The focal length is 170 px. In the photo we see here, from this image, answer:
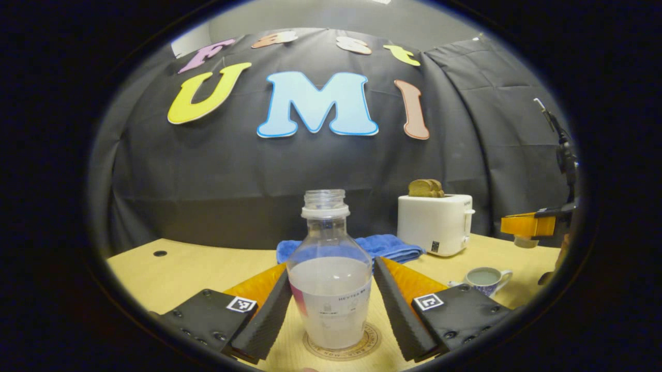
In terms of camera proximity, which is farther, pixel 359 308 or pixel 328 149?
pixel 328 149

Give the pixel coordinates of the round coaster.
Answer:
(369, 343)

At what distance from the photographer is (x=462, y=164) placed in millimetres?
546

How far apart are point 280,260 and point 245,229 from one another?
0.171m

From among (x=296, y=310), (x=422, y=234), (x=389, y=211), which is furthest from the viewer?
(x=389, y=211)

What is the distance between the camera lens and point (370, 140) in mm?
484

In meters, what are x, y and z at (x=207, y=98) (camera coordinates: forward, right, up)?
(0.395, -0.467, 0.395)

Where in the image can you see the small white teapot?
(483,279)

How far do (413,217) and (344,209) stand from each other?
361 mm

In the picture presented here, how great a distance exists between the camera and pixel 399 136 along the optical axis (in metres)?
0.505

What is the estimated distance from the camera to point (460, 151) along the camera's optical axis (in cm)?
54.8

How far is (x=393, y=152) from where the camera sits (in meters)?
0.497

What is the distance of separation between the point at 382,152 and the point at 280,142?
0.313 meters

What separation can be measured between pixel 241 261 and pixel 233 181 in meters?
0.258

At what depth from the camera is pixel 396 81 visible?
52.4cm

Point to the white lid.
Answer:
[525, 241]

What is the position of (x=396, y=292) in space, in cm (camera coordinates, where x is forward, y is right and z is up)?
(7.6, 3.9, -7.0)

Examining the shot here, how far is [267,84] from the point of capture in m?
0.441

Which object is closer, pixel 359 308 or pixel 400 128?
pixel 359 308

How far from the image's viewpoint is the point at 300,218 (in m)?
0.452
